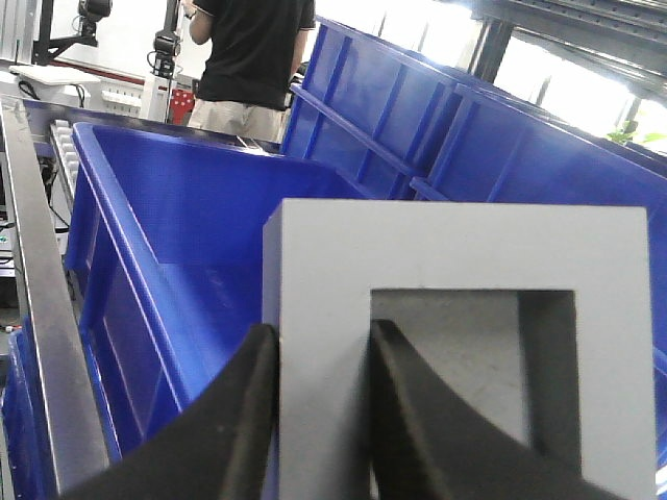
Operator: Less than 0.16 m between the lens and the blue bin at (116, 240)? Return a boolean.
Robot: False
Operator: From the camera, how far is the black shirt at (250, 53)?
Robot: About 2.052 m
Operator: Where along the depth axis is point (594, 268), counting from the camera?
Robot: About 0.112 m
